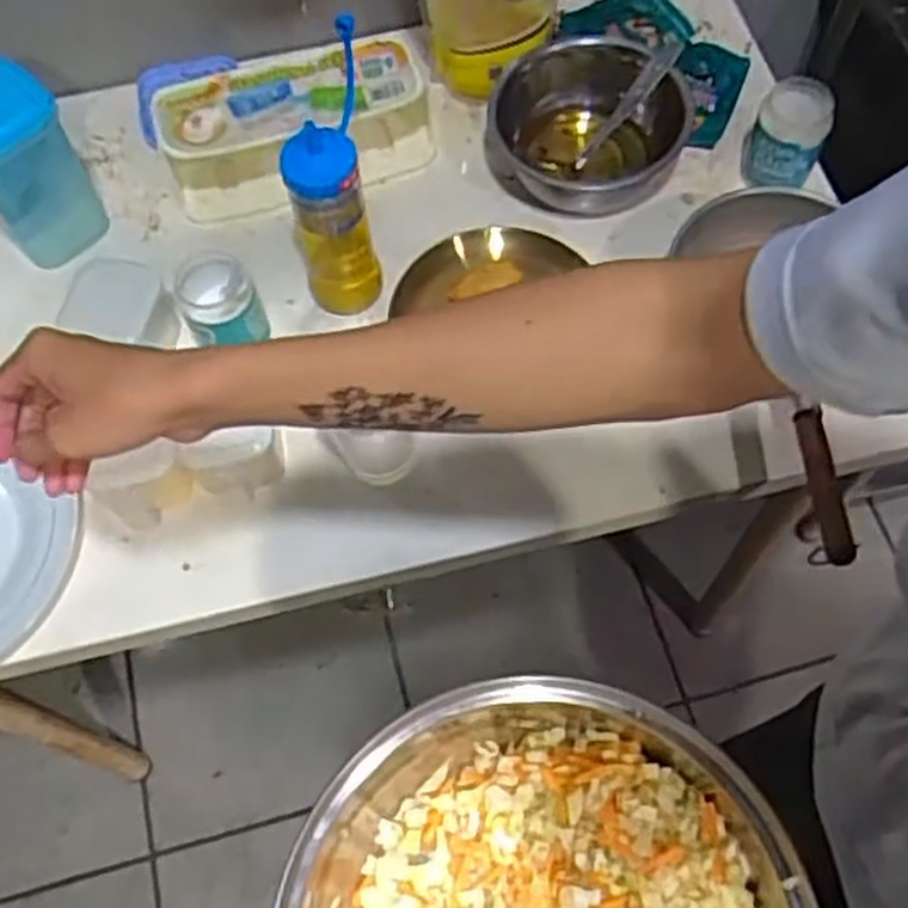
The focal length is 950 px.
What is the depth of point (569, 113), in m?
0.883
